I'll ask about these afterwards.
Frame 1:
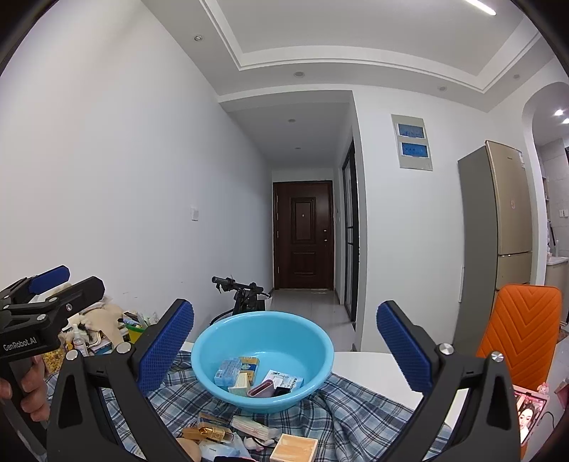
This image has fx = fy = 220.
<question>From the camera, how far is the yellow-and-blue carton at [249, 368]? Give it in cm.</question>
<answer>Around 47.3 centimetres.</answer>
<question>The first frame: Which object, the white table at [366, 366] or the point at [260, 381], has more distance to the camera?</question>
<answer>The white table at [366, 366].</answer>
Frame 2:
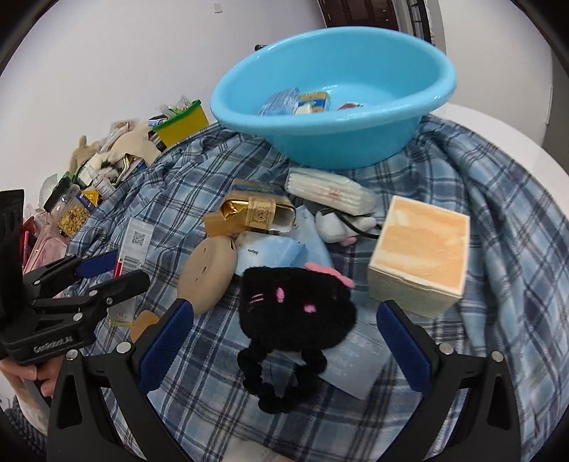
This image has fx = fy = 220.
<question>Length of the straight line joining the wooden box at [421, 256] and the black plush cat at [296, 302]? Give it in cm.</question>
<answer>Around 7.4 centimetres.</answer>
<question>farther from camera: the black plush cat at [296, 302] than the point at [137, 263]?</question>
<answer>No.</answer>
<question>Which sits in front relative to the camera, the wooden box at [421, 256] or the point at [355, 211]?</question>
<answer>The wooden box at [421, 256].</answer>
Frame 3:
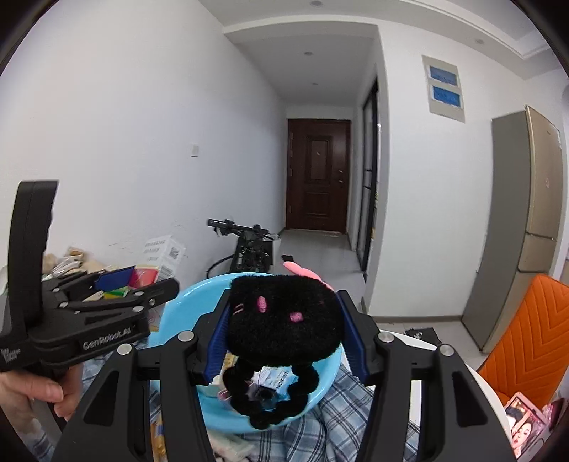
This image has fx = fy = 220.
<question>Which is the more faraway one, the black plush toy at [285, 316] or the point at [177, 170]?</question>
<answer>The point at [177, 170].</answer>
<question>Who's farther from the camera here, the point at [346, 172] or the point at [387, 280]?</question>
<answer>The point at [346, 172].</answer>
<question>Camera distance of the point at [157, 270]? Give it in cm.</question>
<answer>Around 16.4 centimetres.</answer>
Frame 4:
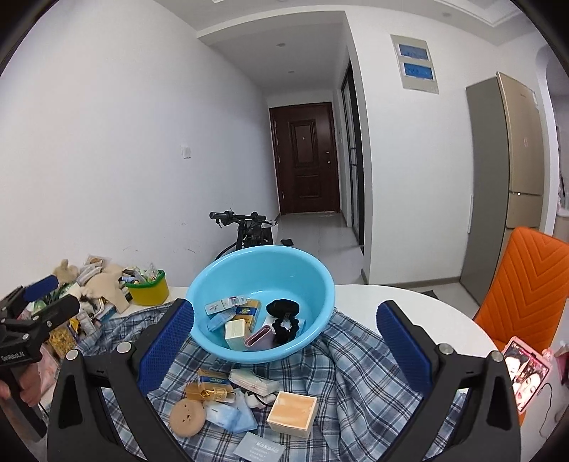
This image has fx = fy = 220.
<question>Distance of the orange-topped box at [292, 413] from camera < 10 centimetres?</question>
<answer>No.</answer>
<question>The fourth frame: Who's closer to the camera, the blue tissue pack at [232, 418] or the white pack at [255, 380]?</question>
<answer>The blue tissue pack.</answer>
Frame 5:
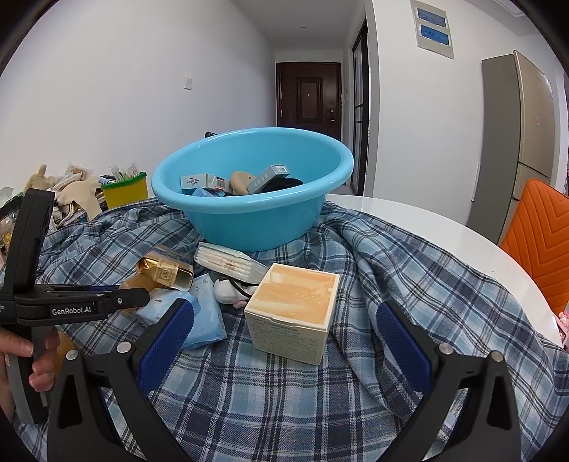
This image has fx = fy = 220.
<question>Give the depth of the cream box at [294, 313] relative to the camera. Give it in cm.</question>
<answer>Around 14.1 centimetres.</answer>
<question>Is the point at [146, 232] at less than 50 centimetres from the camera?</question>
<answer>Yes.</answer>
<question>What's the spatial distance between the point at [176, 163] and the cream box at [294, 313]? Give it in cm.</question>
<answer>Around 32.5 centimetres.</answer>
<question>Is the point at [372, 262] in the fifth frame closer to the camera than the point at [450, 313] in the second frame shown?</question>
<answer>No.</answer>
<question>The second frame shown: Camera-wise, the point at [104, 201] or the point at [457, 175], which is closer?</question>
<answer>The point at [457, 175].</answer>
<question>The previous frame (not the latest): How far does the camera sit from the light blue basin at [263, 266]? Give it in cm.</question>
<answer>Around 55.0 centimetres.</answer>
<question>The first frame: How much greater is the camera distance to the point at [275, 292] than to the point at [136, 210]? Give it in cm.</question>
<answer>Around 327.4 centimetres.</answer>
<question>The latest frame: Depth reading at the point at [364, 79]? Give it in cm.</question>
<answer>Around 184.9 centimetres.</answer>
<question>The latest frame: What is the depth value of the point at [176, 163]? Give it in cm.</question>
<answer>Around 33.1 centimetres.</answer>
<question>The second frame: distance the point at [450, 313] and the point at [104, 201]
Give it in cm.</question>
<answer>Around 59.5 centimetres.</answer>
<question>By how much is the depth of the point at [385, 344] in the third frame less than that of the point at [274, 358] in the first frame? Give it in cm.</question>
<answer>46.2 centimetres.</answer>
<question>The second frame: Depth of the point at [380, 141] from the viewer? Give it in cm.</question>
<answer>Around 18.3 centimetres.</answer>
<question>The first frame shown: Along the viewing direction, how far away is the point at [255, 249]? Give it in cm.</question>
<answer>Around 319.1 centimetres.</answer>
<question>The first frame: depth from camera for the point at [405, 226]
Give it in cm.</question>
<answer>Around 152.3 centimetres.</answer>
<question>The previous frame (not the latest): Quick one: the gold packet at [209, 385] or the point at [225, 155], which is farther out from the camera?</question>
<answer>The point at [225, 155].</answer>
